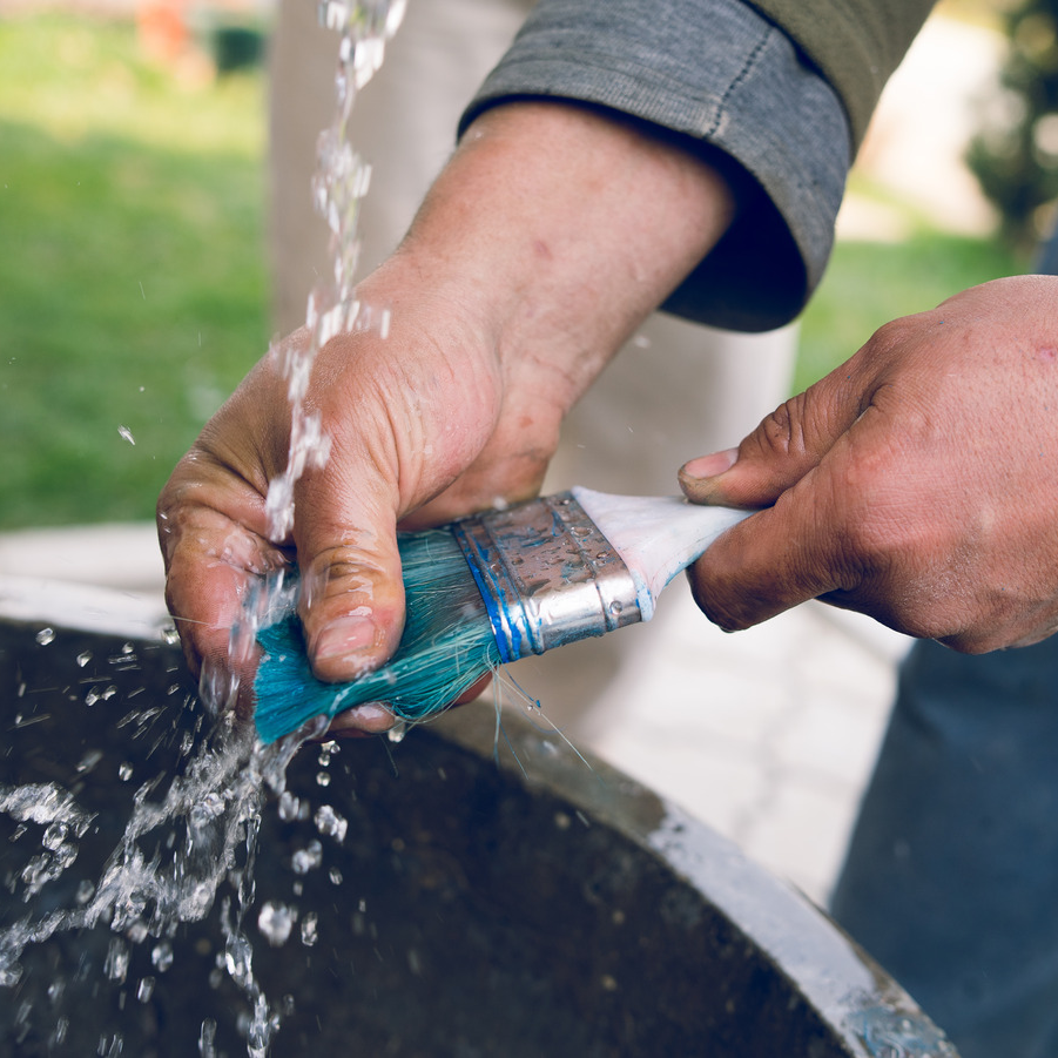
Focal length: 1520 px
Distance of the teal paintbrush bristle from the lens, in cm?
~36.6 centimetres
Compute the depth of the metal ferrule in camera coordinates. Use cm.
~37.0 centimetres
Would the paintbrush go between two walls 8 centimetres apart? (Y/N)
Y
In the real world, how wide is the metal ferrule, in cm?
~4.1 centimetres
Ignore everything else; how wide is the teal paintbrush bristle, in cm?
~4.4 centimetres
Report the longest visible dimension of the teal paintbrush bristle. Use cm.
~6.2 centimetres
